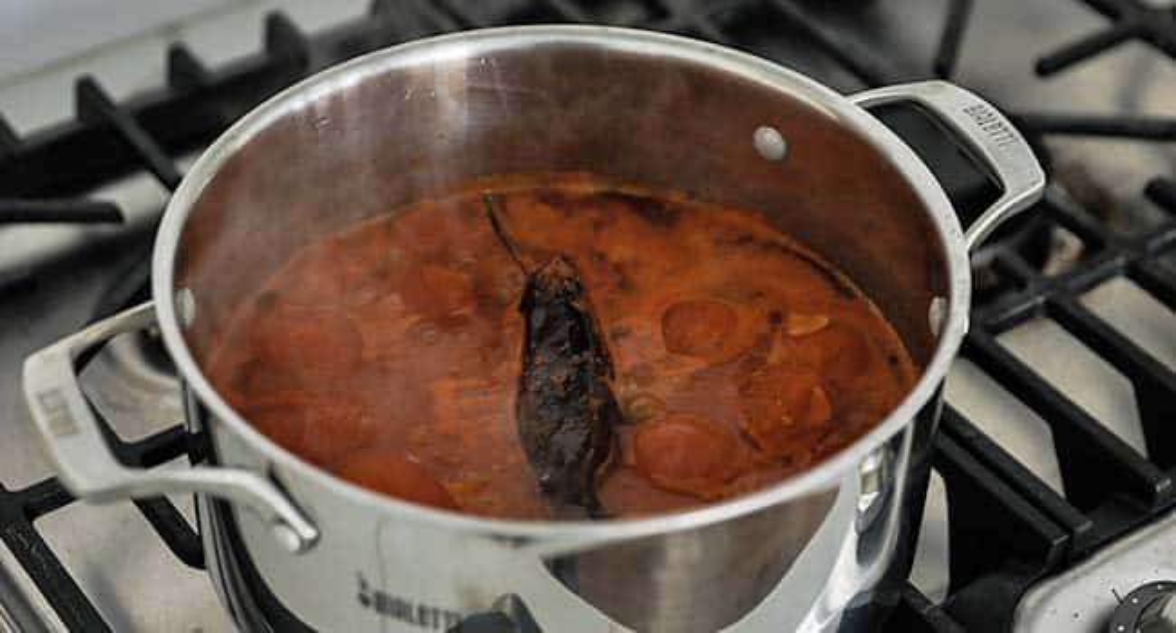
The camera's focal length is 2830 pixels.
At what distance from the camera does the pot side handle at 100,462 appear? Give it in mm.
753 millimeters.

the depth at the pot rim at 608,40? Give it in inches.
35.0 inches.

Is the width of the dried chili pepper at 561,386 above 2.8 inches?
No.

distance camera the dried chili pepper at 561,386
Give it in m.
0.838 meters.

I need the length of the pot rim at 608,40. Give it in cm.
23.9 centimeters.

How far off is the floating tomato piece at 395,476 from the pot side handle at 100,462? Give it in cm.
9.0 centimeters.

